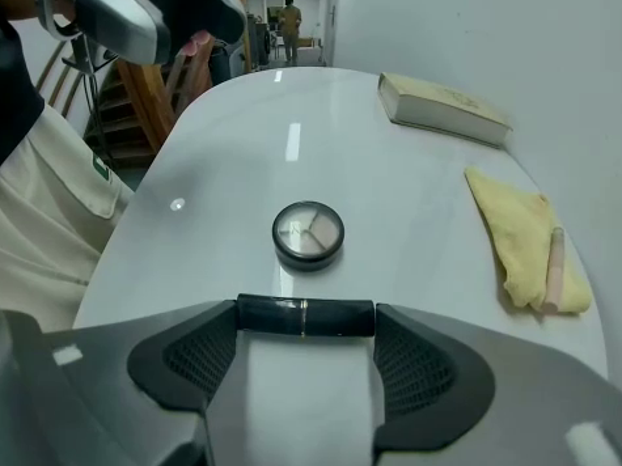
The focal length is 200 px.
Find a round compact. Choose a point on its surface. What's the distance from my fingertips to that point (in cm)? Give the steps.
Where the fingertips would meet: at (294, 305), depth ≈ 10.7 cm
Round compact: at (308, 233), depth ≈ 13.2 cm
Ahead = object depth - fingertip depth = 13.2 - 10.7 = 2.5 cm
Right of the fingertips ≈ 0.8 cm
Down from the fingertips ≈ -3.9 cm
Straight-line distance = √(ahead² + right² + down²) = √(2.5² + 0.8² + (-3.9)²) = 4.7 cm
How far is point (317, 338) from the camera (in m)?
0.10
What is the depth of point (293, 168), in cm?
20.0
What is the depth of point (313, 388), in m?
0.09
